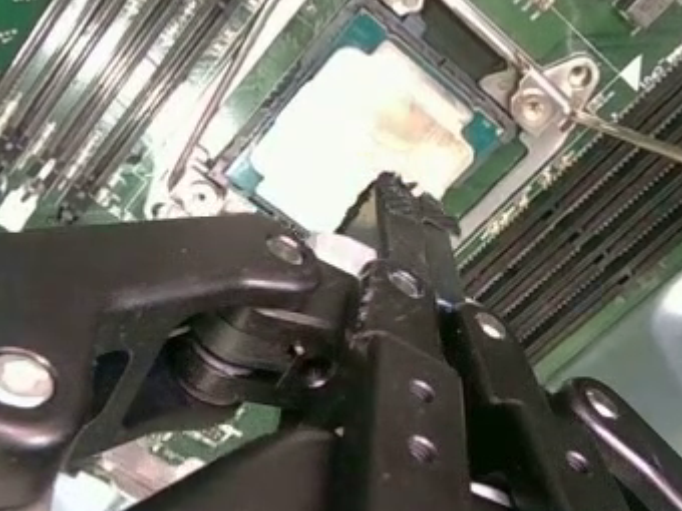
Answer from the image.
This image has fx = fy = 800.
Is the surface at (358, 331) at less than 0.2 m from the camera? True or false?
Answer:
true
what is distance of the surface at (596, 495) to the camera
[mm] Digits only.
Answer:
90
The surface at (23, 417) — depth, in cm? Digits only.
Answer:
6.5
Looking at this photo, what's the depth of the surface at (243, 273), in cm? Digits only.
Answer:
10.2
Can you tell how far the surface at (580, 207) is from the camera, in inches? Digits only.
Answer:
8.1
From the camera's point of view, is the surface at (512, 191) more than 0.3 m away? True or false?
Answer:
false
